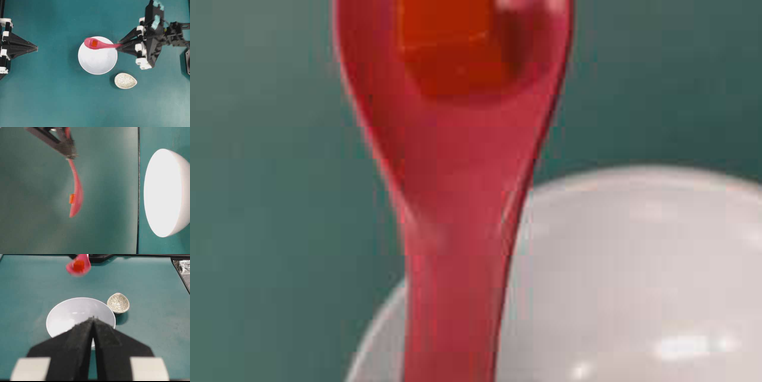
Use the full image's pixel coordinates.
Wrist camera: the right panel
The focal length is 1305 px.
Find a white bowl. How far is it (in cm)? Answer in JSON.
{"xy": [730, 354], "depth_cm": 37.8}
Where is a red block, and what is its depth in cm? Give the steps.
Pixel: (454, 29)
Edges: (399, 40), (503, 21)
Size in pixels = √((503 - 399)² + (40 - 21)²) = 106 px
Physical size ≈ 1.3 cm
Depth = focal length × physical size / size in pixels = 1305 × 1.3 / 106 = 16.0 cm
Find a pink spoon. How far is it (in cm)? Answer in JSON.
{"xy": [454, 171], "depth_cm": 16.6}
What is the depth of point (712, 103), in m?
0.45
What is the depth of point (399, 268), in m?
0.45
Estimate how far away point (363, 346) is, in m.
0.36
